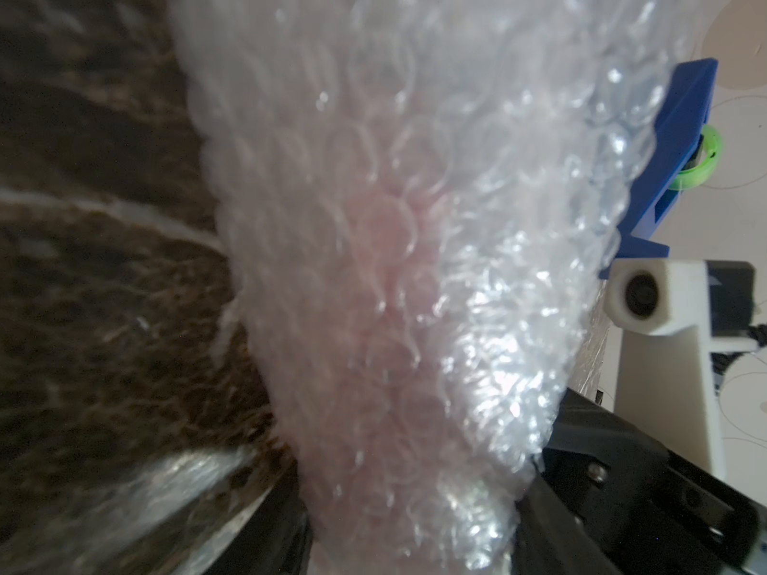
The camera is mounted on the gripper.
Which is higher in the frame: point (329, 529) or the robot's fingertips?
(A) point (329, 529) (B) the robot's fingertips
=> B
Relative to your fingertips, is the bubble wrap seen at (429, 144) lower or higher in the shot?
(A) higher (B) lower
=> A
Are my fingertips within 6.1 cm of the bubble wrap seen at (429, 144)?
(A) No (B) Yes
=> A
